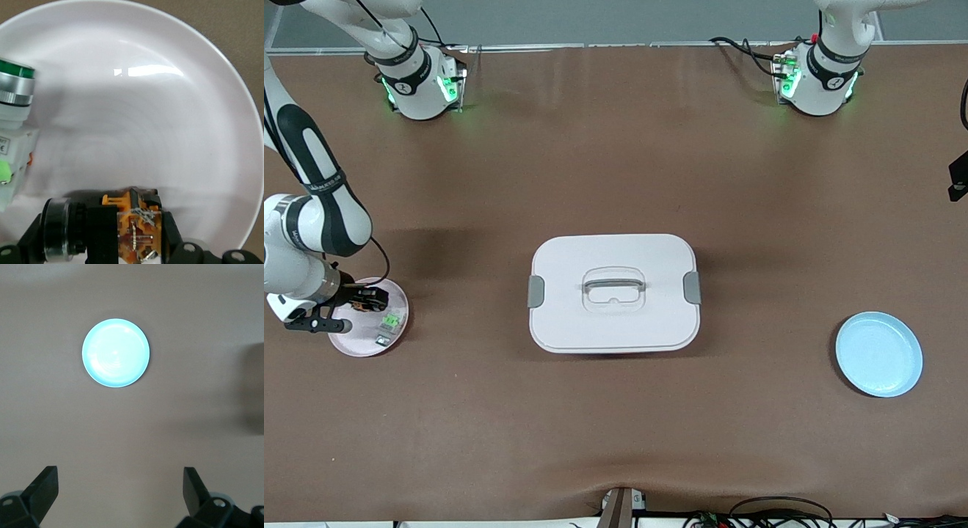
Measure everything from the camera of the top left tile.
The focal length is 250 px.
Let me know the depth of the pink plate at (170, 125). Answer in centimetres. Roughly 14.7 cm from the viewpoint.
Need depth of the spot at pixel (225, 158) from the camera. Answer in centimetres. 14.8 cm or so.
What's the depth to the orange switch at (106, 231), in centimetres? The camera is 12.9 cm from the orange switch at (106, 231).
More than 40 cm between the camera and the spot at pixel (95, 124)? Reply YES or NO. NO
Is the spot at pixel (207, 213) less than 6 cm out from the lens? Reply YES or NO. NO
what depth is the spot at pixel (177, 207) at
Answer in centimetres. I'd say 15.7 cm.
